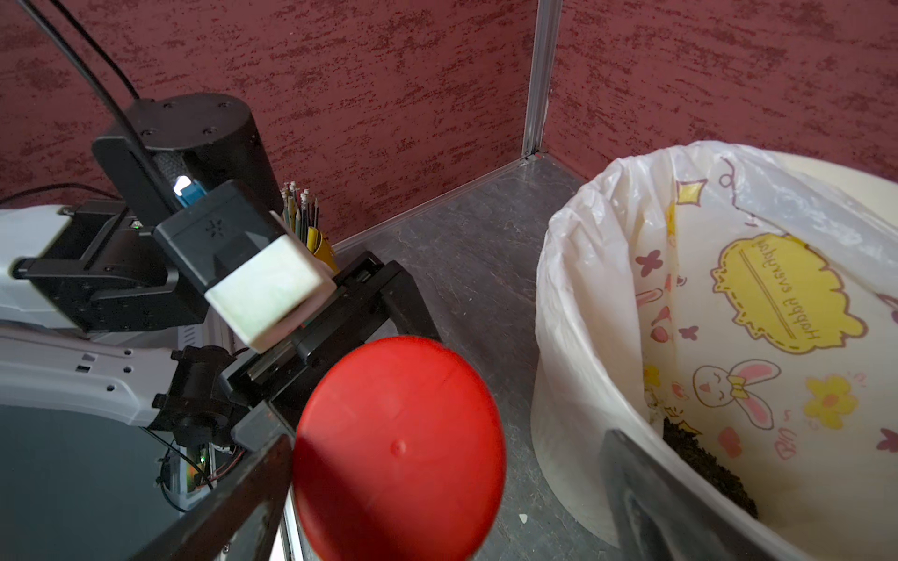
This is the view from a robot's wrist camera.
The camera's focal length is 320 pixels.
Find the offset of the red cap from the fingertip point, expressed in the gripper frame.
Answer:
0.013 m to the left / 0.007 m up / 0.001 m back
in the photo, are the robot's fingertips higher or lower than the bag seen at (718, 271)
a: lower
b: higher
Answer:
a
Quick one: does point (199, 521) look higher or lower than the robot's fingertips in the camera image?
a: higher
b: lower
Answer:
b
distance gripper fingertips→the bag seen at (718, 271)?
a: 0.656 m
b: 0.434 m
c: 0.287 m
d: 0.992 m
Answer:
c
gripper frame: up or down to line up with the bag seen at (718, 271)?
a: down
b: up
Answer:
a
